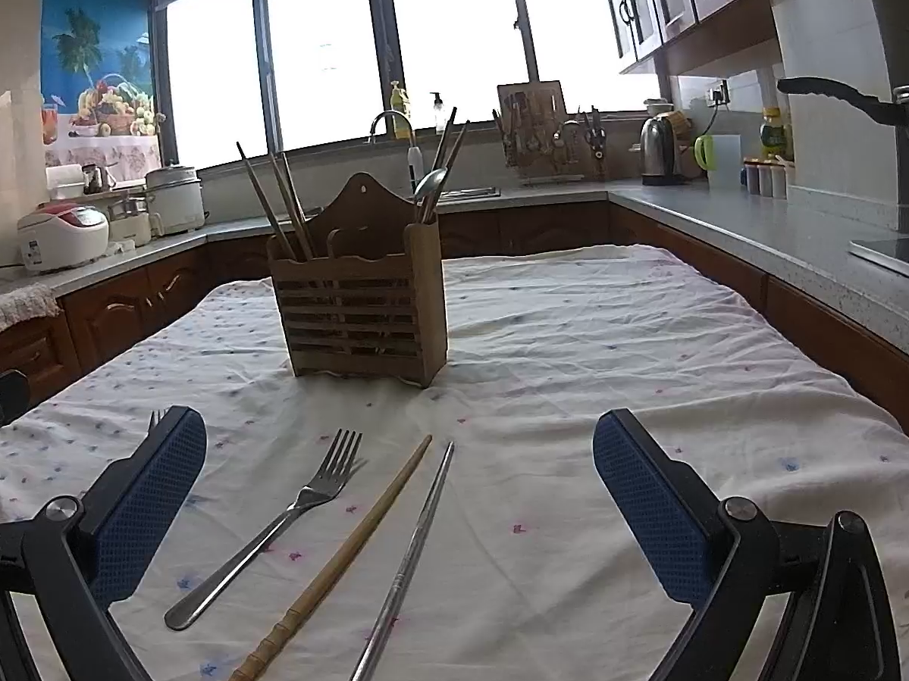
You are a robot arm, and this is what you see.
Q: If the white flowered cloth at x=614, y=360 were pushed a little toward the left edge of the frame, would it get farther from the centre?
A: no
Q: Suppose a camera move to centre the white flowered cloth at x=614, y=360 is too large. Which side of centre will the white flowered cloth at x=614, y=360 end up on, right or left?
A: left
